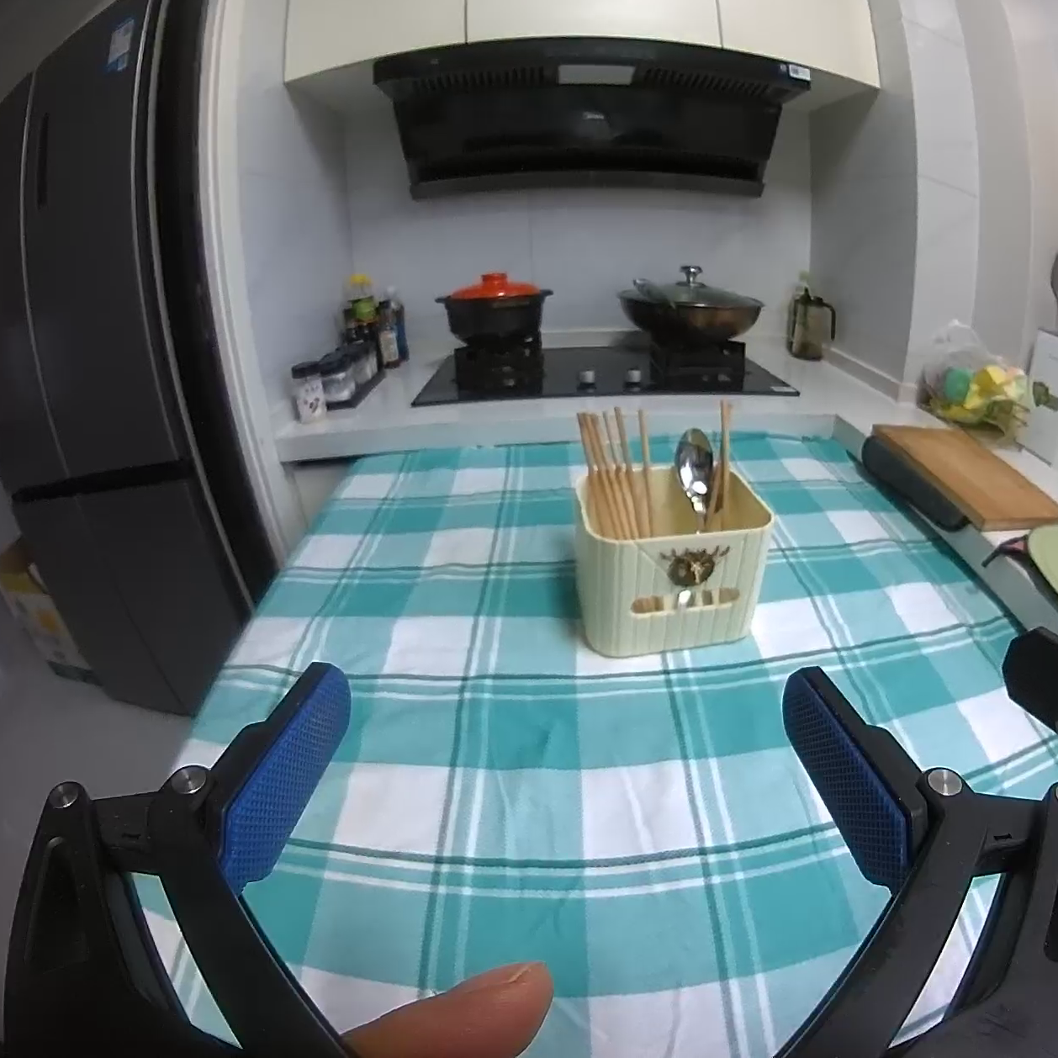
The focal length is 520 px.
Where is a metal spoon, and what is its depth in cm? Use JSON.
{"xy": [692, 470], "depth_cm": 48.2}
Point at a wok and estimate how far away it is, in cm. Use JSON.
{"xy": [690, 306], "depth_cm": 91.0}
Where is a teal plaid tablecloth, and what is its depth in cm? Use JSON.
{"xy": [484, 764], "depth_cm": 35.4}
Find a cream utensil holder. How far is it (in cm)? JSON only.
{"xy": [674, 584], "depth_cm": 41.0}
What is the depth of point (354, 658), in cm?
45.0
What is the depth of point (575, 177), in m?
1.03
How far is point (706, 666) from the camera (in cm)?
43.4
